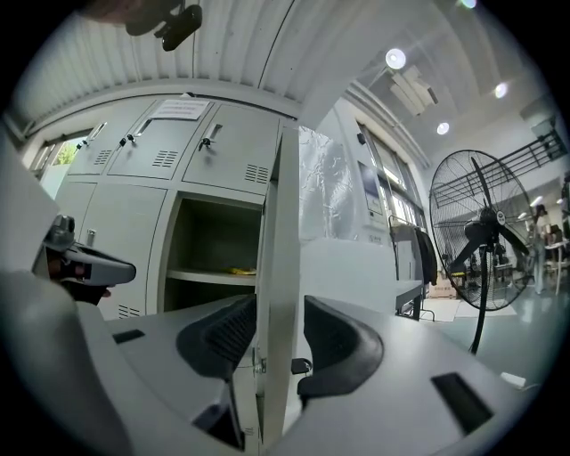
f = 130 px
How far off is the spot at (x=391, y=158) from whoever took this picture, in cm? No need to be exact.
about 341cm
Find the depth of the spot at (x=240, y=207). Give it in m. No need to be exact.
about 0.38m
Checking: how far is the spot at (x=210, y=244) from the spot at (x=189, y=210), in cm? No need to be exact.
about 23cm
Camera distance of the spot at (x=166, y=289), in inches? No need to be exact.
about 11in
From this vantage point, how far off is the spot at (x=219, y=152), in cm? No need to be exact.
about 37cm
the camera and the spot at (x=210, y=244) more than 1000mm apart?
no
